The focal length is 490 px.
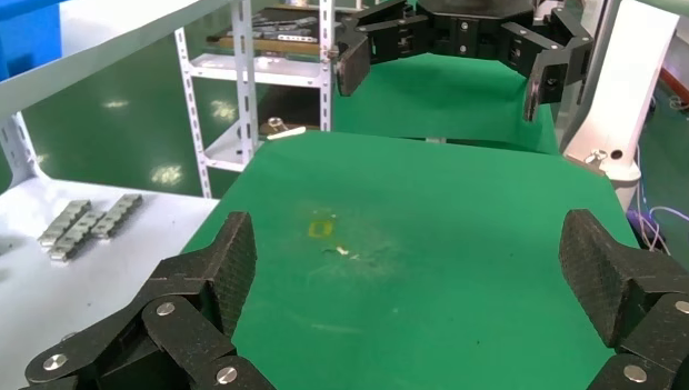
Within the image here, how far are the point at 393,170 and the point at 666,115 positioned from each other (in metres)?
3.122

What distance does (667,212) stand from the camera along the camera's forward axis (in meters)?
2.197

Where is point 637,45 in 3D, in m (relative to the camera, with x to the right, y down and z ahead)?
(1.050, -0.539, 1.662)

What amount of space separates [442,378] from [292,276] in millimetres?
216

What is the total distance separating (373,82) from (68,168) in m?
1.686

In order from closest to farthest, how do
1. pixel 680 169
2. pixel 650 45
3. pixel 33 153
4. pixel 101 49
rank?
1. pixel 101 49
2. pixel 33 153
3. pixel 650 45
4. pixel 680 169

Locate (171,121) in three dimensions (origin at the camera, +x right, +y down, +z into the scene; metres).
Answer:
(-0.949, -0.405, 2.719)

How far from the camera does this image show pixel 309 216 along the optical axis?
2.262 feet

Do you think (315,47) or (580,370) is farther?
(315,47)

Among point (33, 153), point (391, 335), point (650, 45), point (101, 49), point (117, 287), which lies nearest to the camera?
point (101, 49)

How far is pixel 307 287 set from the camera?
0.575m

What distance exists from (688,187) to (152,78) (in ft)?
10.549

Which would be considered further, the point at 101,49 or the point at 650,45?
the point at 650,45

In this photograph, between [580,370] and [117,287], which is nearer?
[580,370]

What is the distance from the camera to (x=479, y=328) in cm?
52.6

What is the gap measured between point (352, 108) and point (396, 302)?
946 millimetres

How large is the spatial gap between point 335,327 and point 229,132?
5.214 ft

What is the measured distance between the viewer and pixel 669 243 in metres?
2.015

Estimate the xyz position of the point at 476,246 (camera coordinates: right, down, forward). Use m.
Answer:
(0.178, 0.069, 0.643)

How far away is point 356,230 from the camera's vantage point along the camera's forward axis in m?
0.665

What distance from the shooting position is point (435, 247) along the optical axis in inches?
25.12

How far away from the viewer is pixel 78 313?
70.8 cm

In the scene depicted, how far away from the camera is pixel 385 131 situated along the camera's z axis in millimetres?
1453
